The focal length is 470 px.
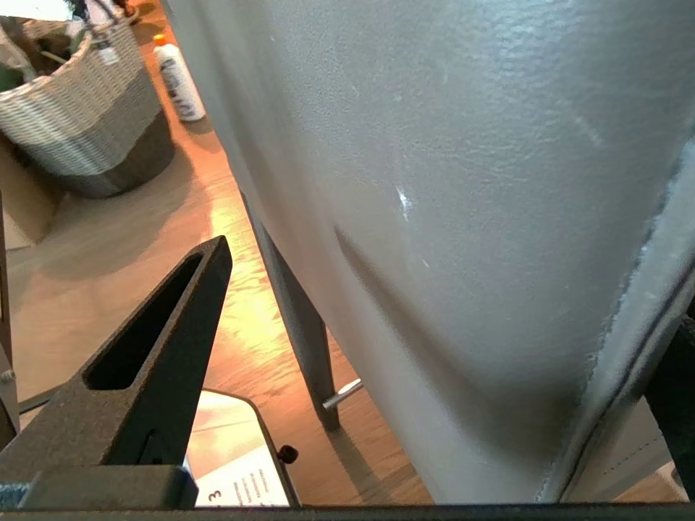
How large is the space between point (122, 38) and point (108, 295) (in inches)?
26.72

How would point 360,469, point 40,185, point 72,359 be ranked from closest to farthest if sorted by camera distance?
point 360,469 < point 72,359 < point 40,185

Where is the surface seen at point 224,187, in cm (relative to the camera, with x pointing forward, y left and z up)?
(130.0, 33.3, 20.0)

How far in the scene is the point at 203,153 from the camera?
1.447m

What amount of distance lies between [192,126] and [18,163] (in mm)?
511

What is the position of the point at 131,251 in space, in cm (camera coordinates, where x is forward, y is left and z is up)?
(120.5, 54.1, 2.2)

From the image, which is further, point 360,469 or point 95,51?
point 95,51

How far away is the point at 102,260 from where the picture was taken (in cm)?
120.2

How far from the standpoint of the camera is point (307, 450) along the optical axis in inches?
29.83

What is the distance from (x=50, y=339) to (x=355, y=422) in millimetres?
734

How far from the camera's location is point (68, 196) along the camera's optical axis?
1.417 metres

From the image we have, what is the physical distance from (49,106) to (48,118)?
29 mm

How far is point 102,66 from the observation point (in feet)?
3.878

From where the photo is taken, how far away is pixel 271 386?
84.4 cm

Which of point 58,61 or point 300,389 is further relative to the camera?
point 58,61

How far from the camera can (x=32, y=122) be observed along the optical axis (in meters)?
1.110

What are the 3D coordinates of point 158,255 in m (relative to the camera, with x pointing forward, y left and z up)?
(1.175, 0.463, 0.012)

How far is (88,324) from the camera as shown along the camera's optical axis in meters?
1.068

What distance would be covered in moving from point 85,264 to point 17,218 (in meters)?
0.206

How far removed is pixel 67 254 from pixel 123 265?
0.188 metres

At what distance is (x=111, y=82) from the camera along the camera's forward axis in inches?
47.68

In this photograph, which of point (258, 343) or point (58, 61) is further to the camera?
point (58, 61)

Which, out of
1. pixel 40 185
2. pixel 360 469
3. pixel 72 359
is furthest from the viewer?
pixel 40 185
